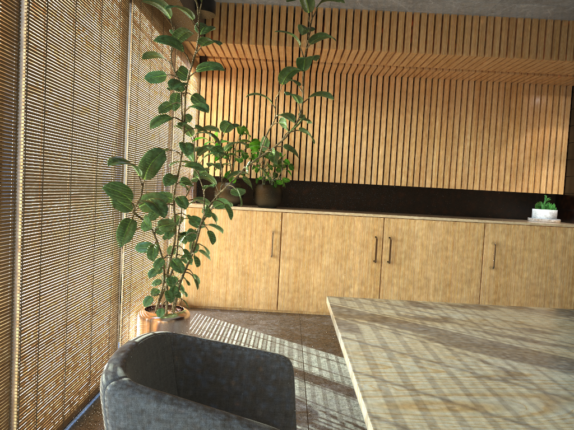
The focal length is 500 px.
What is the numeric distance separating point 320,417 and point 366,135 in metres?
4.11

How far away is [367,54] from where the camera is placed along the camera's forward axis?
18.1 ft

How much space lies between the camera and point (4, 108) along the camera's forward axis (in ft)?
7.09

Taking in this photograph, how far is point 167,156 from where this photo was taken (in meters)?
5.06

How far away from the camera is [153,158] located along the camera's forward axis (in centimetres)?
336

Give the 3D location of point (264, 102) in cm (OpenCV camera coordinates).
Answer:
(-30, -148, 654)

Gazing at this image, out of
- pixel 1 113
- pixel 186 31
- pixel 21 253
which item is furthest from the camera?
pixel 186 31

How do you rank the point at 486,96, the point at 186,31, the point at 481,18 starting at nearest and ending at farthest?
the point at 186,31 < the point at 481,18 < the point at 486,96

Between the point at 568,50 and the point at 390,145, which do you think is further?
the point at 390,145

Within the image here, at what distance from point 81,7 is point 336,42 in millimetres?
3349

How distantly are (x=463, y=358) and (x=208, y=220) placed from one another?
450cm

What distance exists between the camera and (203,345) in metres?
2.00

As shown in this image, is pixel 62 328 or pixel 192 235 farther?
pixel 192 235

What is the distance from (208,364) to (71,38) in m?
1.97

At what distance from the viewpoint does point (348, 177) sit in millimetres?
6588

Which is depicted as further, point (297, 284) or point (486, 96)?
point (486, 96)

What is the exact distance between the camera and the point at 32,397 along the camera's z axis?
8.39 feet

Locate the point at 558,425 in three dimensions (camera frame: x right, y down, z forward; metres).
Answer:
(0.72, 0.56, 1.32)

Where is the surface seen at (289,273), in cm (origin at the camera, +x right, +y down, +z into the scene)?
(3, 71, 605)

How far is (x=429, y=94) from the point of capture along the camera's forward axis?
21.4 ft

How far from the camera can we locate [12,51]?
7.22 feet

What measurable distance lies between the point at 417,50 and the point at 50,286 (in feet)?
14.6

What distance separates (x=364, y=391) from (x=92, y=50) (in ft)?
8.63
